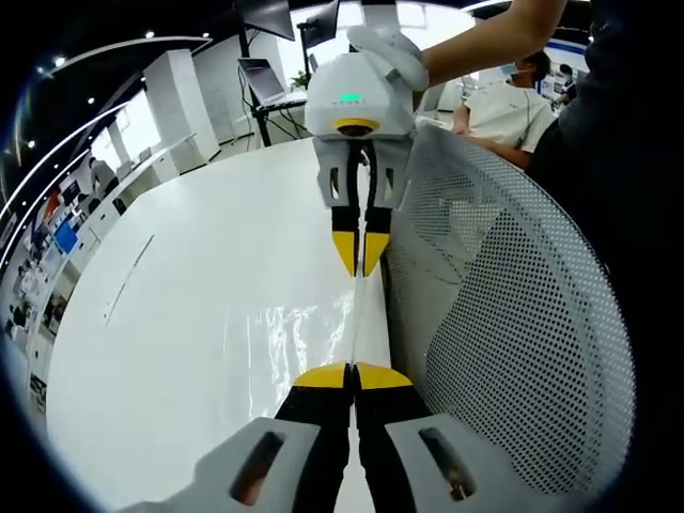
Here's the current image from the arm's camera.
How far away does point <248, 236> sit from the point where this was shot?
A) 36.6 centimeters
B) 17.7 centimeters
A
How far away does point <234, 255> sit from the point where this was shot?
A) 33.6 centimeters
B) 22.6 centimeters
A
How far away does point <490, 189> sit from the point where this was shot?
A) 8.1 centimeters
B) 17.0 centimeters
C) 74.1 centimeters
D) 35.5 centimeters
B
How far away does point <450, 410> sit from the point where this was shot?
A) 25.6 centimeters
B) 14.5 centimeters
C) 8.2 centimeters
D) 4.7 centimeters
B
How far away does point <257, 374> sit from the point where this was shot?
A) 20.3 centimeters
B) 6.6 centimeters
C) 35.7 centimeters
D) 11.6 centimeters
A
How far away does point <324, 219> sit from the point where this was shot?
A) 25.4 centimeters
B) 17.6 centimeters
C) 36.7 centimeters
C
